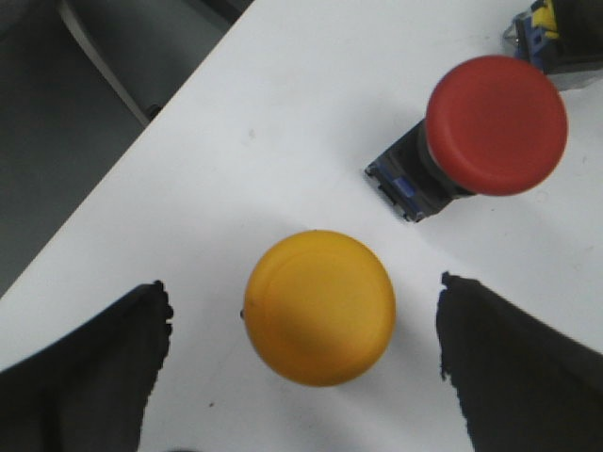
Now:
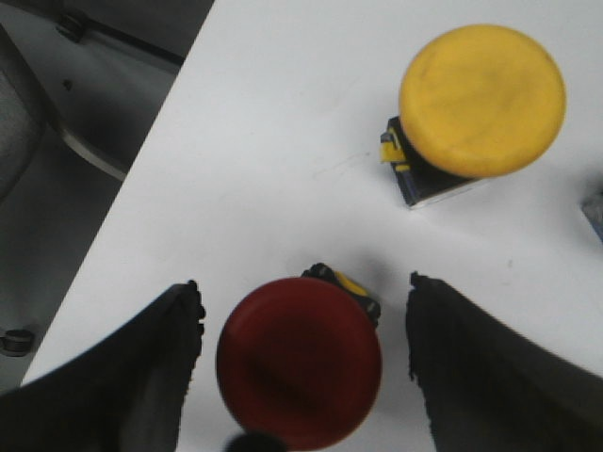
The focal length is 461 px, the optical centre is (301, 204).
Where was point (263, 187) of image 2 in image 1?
[306, 55]
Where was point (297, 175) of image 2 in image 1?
[338, 51]
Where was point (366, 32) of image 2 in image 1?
out of view
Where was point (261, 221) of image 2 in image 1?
[300, 84]
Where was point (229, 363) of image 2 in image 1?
moved
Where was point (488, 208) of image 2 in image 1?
hidden
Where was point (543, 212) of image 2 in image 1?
hidden
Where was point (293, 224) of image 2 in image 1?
[329, 92]
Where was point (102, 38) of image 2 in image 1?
out of view
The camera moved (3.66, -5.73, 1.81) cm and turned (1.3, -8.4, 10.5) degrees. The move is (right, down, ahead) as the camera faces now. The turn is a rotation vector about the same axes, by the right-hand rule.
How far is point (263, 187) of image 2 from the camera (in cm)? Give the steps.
Match in image 1: (306, 55)
Lens distortion: small
With the camera's turn undone = (306, 55) rotated by (-1.3, 8.4, -10.5) degrees = (347, 61)
Parallax in y = 61 − 187 = -126 px
Pixels from centre = 61 − 204 = -143 px
Depth = (focal length × move down − pixels from centre × move ahead) / parallax = (461 × (-5.73) − (-143) × 1.81) / (-126) = (-2641.53 − (-258.83)) / (-126) = -2382.7 / (-126) = 18.9 cm
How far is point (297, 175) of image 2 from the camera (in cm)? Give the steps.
Match in image 1: (338, 51)
Lens distortion: small
With the camera's turn undone = (338, 51) rotated by (-1.3, 8.4, -10.5) degrees = (378, 49)
Parallax in y = 49 − 175 = -126 px
Pixels from centre = 49 − 204 = -155 px
Depth = (focal length × move down − pixels from centre × move ahead) / parallax = (461 × (-5.73) − (-155) × 1.81) / (-126) = (-2641.53 − (-280.55)) / (-126) = -2360.98 / (-126) = 18.7 cm
